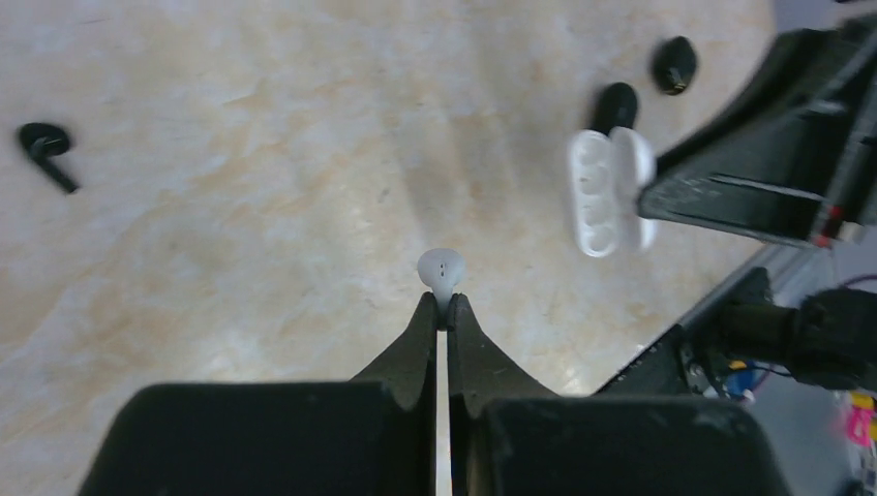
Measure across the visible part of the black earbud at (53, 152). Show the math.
True size: about 1.7 cm
Opposite edges: (39, 167), (69, 137)
Size in pixels = sqrt((69 - 39)^2 + (167 - 137)^2) = 42 px
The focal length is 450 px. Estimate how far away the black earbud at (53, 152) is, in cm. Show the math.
Distance = focal length * true size / size in pixels = 450 * 1.7 / 42 = 18.2 cm
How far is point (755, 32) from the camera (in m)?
0.538
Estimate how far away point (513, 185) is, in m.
0.343
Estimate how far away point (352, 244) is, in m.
0.276
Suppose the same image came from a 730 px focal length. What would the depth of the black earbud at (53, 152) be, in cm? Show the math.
Distance = focal length * true size / size in pixels = 730 * 1.7 / 42 = 29.5 cm
